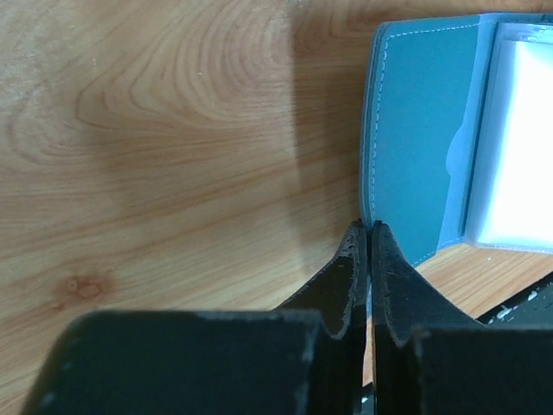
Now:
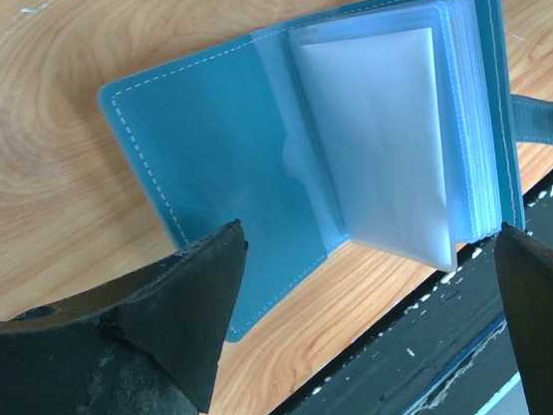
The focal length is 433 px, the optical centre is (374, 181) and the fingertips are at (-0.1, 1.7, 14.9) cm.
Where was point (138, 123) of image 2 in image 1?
[390, 72]
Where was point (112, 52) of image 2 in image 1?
[350, 1]
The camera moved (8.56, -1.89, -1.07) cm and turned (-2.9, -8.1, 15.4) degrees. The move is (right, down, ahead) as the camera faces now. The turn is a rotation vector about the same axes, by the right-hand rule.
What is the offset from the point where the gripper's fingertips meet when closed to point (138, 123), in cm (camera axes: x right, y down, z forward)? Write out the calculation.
In image 1: (390, 72)
Lens distortion: small
With the camera's turn undone = (390, 72) rotated by (2.9, 8.1, -15.4) degrees = (418, 39)
Disparity in x = 418 - 138 = 280 px
Pixels from centre = 418 - 374 = 44 px
Depth = (focal length * move right - pixels from centre * move ahead) / disparity = (433 * 8.56 - 44 * (-1.07)) / 280 = (3706.48 - (-47.08)) / 280 = 3753.56 / 280 = 13.4 cm
Right of the camera = (x - centre x) * depth / focal length = (138 - 374) * 13.4 / 433 = -7.3 cm
Down from the camera = (y - centre y) * depth / focal length = (123 - 181) * 13.4 / 433 = -1.8 cm
Offset = (right, down, depth) - fingertips = (-7.3, -1.8, 13.4) - (-0.1, 1.7, 14.9) = (-7.2, -3.5, -1.5) cm
Between the fingers? no
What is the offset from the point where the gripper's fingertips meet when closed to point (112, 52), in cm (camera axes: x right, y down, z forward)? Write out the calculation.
In image 1: (350, 1)
Lens distortion: small
With the camera's turn undone = (350, 1) rotated by (2.9, 8.1, -15.4) degrees = (360, -19)
Disparity in x = 360 - 112 = 248 px
Pixels from centre = 360 - 374 = -14 px
Depth = (focal length * move right - pixels from centre * move ahead) / disparity = (433 * 8.56 - (-14) * (-1.07)) / 248 = (3706.48 - 14.98) / 248 = 3691.5 / 248 = 14.9 cm
Right of the camera ~ -9.2 cm
Down from the camera ~ -4.5 cm
Offset = (right, down, depth) - fingertips = (-9.2, -4.5, 14.9) - (-0.1, 1.7, 14.9) = (-9.1, -6.2, 0.0) cm
Between the fingers? no
